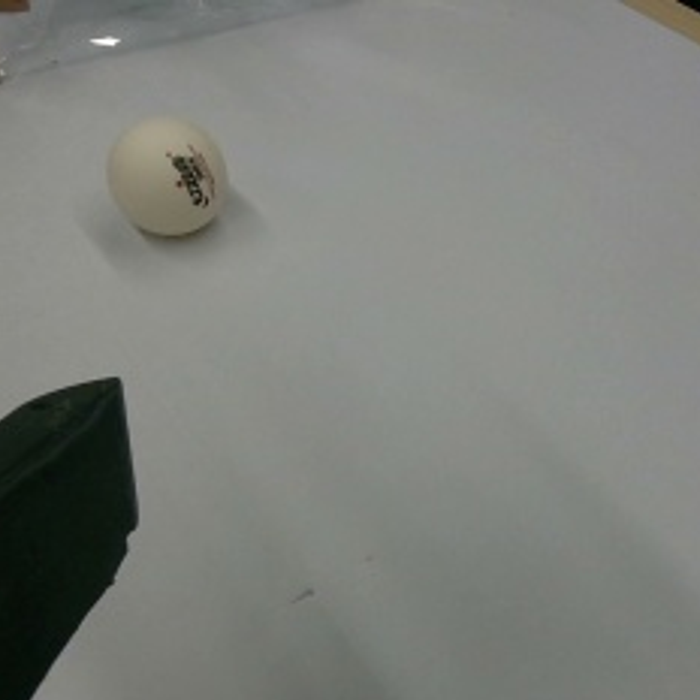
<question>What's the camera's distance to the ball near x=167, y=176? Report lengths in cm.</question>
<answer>21.0 cm</answer>
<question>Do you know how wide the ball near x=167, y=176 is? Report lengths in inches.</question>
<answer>1.5 in</answer>
